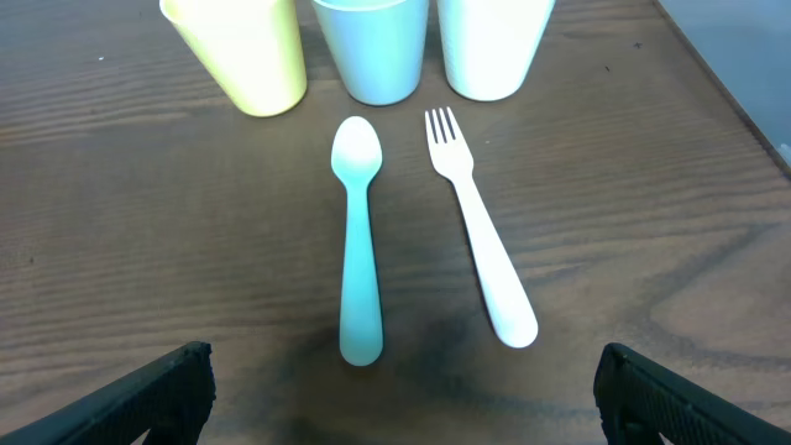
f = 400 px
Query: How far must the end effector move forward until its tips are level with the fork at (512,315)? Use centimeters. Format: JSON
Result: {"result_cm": 9.2}
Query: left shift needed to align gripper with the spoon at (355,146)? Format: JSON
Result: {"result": true}
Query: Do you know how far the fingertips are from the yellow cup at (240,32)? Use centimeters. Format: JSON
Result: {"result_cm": 21.4}
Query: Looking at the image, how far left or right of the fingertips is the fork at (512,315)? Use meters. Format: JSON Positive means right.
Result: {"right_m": 0.059}
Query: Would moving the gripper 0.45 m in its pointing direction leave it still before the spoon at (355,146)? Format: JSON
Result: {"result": false}
